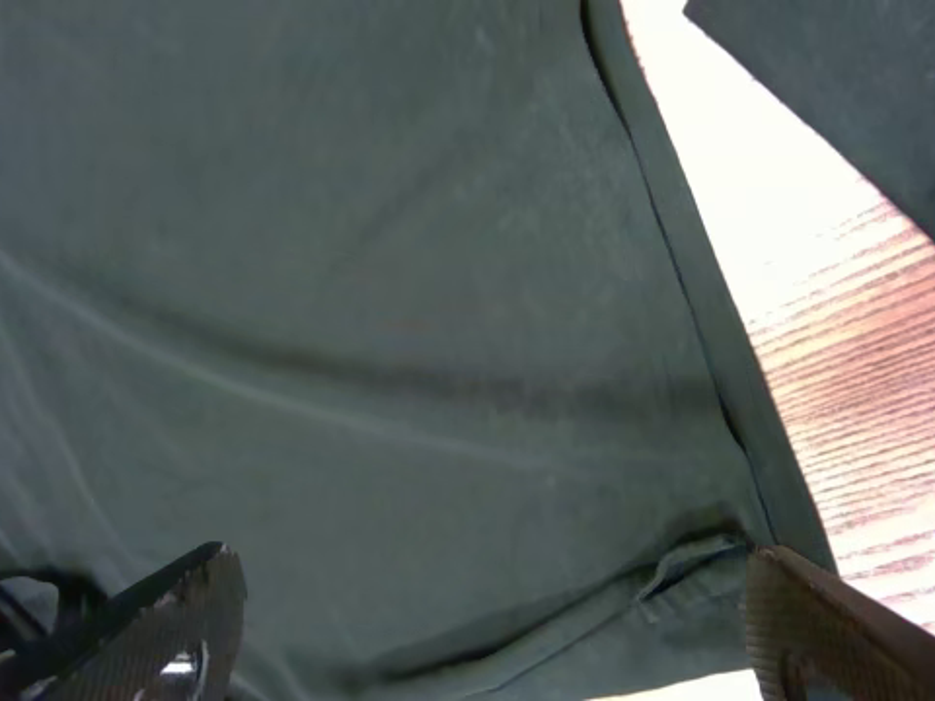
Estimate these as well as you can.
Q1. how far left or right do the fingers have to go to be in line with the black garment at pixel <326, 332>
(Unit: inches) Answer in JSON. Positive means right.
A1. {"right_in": -2.9}

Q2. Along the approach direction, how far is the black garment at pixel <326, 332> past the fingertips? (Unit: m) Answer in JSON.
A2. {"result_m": 0.185}

